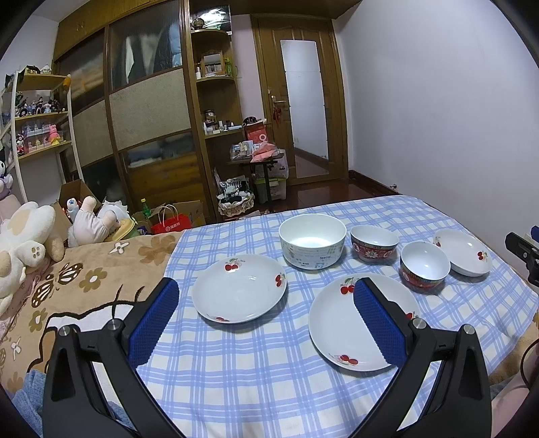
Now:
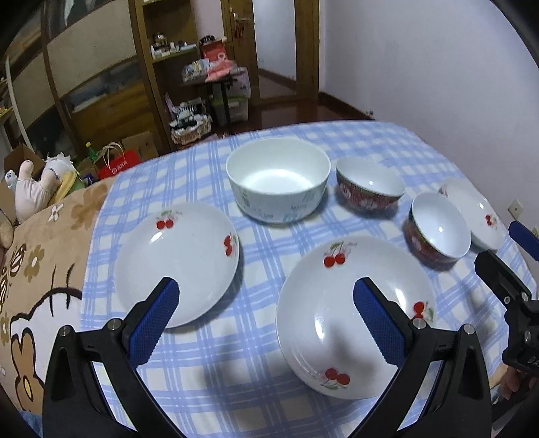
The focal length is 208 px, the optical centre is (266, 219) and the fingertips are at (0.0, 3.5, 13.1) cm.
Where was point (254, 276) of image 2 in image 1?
[294, 299]
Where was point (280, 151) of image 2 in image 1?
[313, 223]
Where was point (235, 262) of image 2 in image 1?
[283, 290]
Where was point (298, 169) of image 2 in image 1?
[326, 234]
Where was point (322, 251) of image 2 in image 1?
[339, 283]
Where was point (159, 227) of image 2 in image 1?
[227, 268]
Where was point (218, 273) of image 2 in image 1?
[270, 296]
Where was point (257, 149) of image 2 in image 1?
[298, 221]
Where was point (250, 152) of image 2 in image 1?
[293, 223]
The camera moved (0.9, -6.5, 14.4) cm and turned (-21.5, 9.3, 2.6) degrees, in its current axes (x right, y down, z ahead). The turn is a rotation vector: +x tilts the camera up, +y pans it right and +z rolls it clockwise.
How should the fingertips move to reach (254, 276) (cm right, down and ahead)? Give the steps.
Same point in image 1: (294, 299)
Lens distortion: too large to triangulate
Depth ≈ 24.2 cm
Right of the camera ≈ -1.5 cm
Down from the camera ≈ 6.8 cm
From the fingertips = (right, down, depth) - fingertips = (-1.5, 6.8, 24.2) - (0.0, 3.5, 13.1) = (-1.5, 3.3, 11.1) cm
Between the fingers? no
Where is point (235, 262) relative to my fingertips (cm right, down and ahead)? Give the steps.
Same point in image 1: (283, 290)
Lens distortion: small
Corrected for the turn = (283, 290) rotated by (21.5, -9.3, -2.6) degrees = (250, 209)
Parallax in y = 209 - 262 = -53 px
Pixels from centre = 209 - 219 = -10 px
Depth = (focal length × move down - pixels from centre × move ahead) / parallax = (208 × (-6.5) - (-10) × 14.4) / (-53) = (-1352 - (-144)) / (-53) = -1208 / (-53) = 22.8 cm
Right of the camera = (x - centre x) × depth / focal length = (235 - 266) × 22.8 / 208 = -3.4 cm
Down from the camera = (y - centre y) × depth / focal length = (262 - 219) × 22.8 / 208 = 4.7 cm
From the fingertips = (right, down, depth) - fingertips = (-3.4, 4.7, 22.8) - (0.0, 3.5, 13.1) = (-3.4, 1.2, 9.7) cm
Between the fingers? no
